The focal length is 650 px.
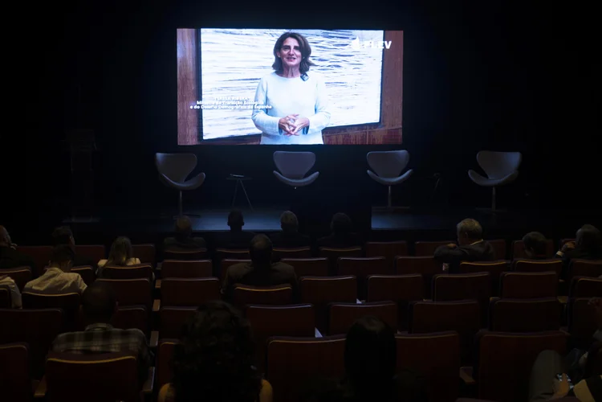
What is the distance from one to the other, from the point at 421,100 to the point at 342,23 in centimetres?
175

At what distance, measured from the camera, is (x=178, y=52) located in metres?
9.73

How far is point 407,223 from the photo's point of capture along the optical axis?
8.34 metres

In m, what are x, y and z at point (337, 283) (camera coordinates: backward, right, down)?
(-4.18, 0.23, 0.53)

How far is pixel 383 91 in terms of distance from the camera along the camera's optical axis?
10.0 meters

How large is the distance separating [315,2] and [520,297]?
6925 millimetres

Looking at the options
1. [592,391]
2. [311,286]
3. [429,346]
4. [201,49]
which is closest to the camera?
[592,391]

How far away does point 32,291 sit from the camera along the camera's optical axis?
3.74m

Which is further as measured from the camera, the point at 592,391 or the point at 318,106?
the point at 318,106

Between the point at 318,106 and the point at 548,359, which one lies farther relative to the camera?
the point at 318,106

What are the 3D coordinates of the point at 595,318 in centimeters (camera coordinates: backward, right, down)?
(-320, 144, 58)

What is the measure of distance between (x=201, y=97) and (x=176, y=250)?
14.7 feet

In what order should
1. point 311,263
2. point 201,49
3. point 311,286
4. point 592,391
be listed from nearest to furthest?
point 592,391
point 311,286
point 311,263
point 201,49

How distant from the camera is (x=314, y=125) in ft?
32.6

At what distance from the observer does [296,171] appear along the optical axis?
10.0 metres

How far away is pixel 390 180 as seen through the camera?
31.1 feet

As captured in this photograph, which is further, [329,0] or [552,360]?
[329,0]

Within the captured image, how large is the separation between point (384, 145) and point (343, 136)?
0.78m

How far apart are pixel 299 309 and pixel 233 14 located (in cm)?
746

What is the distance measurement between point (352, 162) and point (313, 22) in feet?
7.45

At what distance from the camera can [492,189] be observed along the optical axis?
10.5 metres

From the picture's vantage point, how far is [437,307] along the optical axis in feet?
11.4

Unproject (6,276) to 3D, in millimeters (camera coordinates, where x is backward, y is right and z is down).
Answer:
(-4074, -1833, 473)
